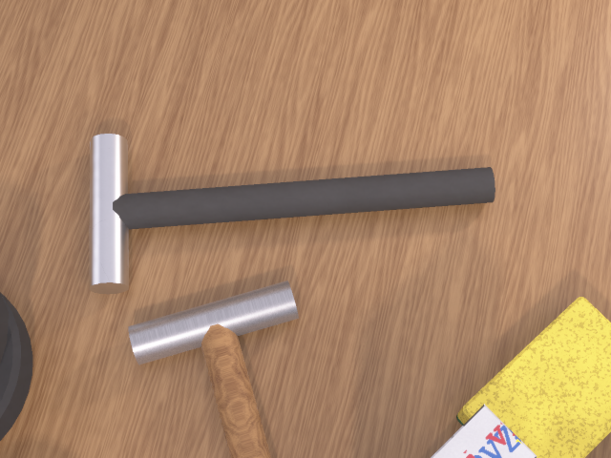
- From this vantage point, how far off is the point at (409, 97)? Roughly is fine.
- 71 cm
- Guess how far the point at (72, 324) is from the lens. Roughly is fine.
- 66 cm
- Give me the depth of the hammer at (246, 203). Roughly is fine.
- 66 cm
- What is the depth value of the point at (351, 356)? Roughly is fine.
- 65 cm
- Do you think the point at (338, 60) or the point at (512, 426) is closer to the camera?
- the point at (512, 426)
- So how far away from us is the point at (145, 208) in this picture? Roughly is fine.
- 66 cm
- How far does the point at (517, 391) lie from the point of view of this shot? Roughly is fine.
- 60 cm
